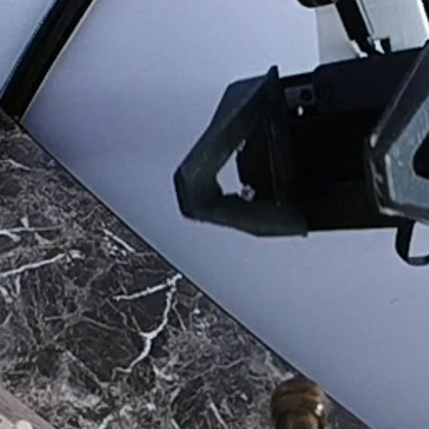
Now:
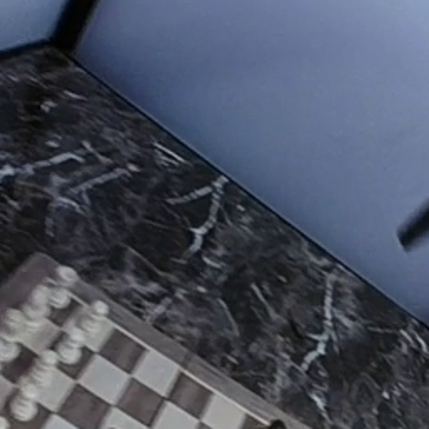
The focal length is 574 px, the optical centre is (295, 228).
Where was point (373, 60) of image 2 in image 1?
hidden
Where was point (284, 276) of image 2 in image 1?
[245, 393]
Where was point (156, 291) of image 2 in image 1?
[95, 406]
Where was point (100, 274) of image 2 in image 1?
[29, 381]
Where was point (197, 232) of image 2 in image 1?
[147, 337]
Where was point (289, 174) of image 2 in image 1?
[251, 275]
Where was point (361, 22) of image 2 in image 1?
hidden
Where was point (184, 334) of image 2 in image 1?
out of view
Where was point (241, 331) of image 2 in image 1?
out of view
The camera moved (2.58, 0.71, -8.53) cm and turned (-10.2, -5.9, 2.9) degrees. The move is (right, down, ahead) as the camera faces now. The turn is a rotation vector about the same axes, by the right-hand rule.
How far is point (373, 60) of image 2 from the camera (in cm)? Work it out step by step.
Match in image 1: hidden, so can't triangulate
Depth ≈ 66.6 cm
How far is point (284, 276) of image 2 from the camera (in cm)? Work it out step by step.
Match in image 1: (245, 393)
Lens distortion: too large to triangulate
Depth ≈ 62.1 cm
